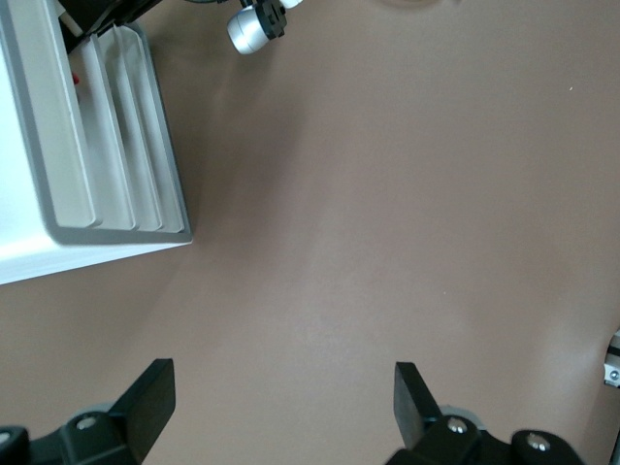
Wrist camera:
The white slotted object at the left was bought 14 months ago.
Give the depth of the spot near (28,147) relative to the camera. Tell me briefly.
Answer: The depth at the spot near (28,147) is 183 millimeters.
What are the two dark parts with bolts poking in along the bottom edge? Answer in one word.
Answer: Gripper
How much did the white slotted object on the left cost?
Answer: The photo can't tell me what it cost.
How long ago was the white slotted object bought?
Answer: It was bought 14 months ago.
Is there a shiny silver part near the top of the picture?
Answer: Yes, a rounded silver part attached to something black is near the top.
